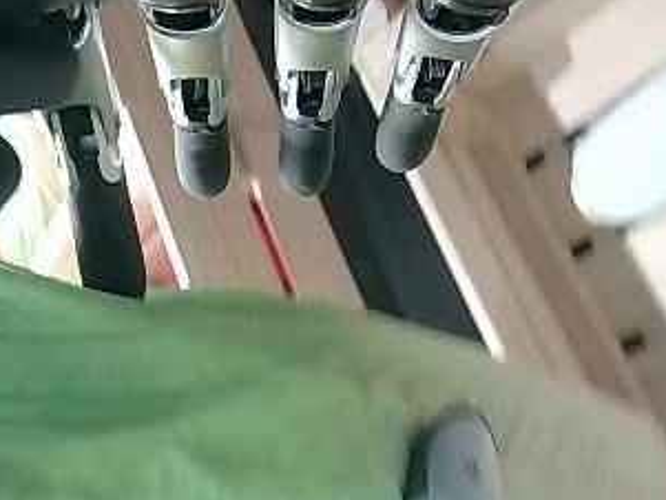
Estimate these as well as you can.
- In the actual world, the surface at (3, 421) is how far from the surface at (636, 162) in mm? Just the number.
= 468
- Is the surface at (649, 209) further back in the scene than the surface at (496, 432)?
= Yes
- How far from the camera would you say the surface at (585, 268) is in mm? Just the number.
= 564
